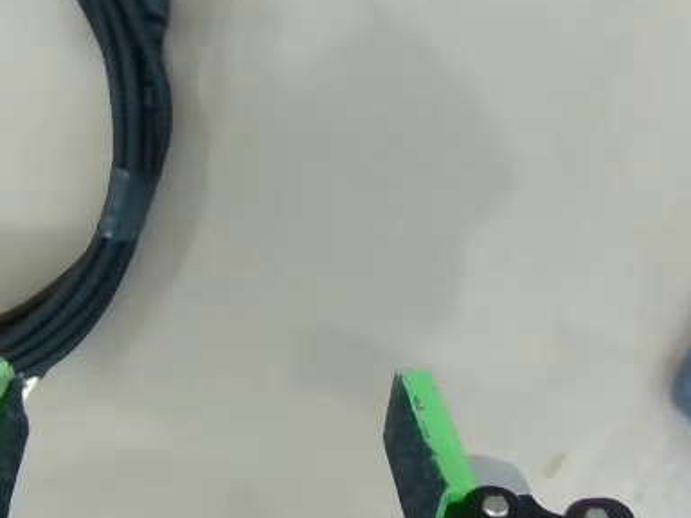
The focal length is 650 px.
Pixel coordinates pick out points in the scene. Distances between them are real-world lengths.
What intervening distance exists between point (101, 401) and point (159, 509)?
0.051 m

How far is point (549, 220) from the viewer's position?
0.694ft

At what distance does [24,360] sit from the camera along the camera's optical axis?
0.620 ft

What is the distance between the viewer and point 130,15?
0.522ft

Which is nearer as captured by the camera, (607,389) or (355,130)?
(355,130)

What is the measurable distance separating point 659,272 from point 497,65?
0.101 meters

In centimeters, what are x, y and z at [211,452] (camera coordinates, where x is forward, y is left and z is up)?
(22.4, 4.7, -6.9)

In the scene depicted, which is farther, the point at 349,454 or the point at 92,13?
the point at 349,454

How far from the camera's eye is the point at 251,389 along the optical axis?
21.7 centimetres

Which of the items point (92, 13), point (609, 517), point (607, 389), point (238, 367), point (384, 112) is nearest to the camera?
point (609, 517)

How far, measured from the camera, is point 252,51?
18.1cm

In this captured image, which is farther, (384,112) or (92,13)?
(384,112)

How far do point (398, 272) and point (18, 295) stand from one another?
0.124 m

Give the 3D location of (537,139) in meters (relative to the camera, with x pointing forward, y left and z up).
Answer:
(0.202, -0.062, 0.037)

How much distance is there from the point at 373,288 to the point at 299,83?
0.069 meters

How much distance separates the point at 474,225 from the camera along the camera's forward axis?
0.683 feet

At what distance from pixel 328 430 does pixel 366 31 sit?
135mm

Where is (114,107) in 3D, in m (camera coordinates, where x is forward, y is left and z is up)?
(0.168, 0.063, 0.041)

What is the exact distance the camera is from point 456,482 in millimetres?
101

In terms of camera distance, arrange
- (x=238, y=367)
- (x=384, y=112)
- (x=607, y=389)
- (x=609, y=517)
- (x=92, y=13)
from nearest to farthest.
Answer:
(x=609, y=517) → (x=92, y=13) → (x=384, y=112) → (x=238, y=367) → (x=607, y=389)

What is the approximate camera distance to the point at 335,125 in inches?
7.53

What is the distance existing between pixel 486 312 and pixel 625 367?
6.8 cm

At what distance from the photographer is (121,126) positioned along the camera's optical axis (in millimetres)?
170
